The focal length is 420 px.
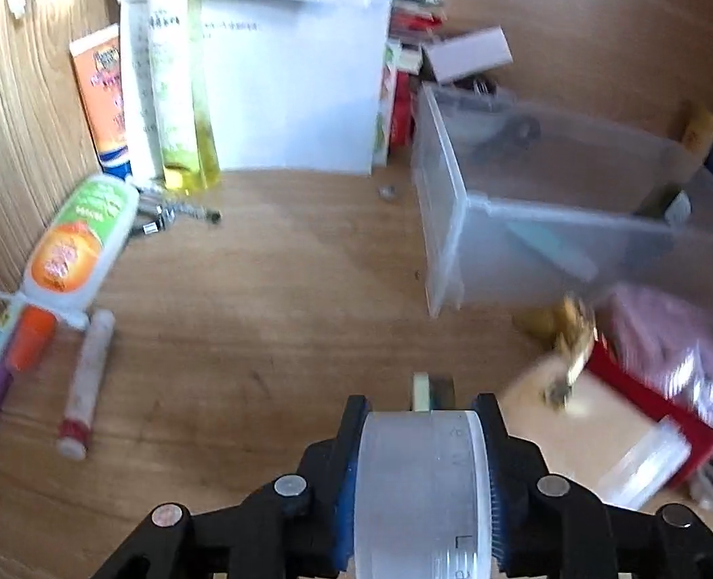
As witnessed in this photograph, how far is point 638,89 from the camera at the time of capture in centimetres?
36.8

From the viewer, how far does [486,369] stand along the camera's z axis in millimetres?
205

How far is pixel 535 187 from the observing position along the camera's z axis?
13.07 inches

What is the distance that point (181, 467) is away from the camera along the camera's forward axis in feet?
0.536

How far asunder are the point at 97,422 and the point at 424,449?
17.2 cm

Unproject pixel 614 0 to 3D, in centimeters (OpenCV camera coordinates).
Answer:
(25.5, -31.6, 29.8)

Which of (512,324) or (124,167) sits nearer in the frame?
(512,324)

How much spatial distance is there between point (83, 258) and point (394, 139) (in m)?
0.254

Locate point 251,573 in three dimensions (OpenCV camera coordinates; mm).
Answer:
(-19, 45, 55)

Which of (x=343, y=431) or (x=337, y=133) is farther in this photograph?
(x=337, y=133)

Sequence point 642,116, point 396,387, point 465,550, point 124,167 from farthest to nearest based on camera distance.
point 642,116, point 124,167, point 396,387, point 465,550

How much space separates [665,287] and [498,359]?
13.1 centimetres

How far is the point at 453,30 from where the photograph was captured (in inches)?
13.87

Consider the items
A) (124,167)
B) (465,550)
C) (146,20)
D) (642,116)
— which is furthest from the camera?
(642,116)

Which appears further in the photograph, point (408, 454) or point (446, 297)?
point (446, 297)

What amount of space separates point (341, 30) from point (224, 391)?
0.236m

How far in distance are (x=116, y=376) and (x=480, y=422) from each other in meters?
0.188

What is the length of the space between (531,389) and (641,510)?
0.099 meters

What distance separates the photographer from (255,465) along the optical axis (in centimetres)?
16.7

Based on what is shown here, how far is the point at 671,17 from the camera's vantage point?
0.956ft

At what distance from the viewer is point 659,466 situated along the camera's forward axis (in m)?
0.100

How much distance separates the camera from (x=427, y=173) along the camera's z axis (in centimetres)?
26.6

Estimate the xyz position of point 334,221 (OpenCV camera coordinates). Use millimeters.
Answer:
(-16, -47, 286)
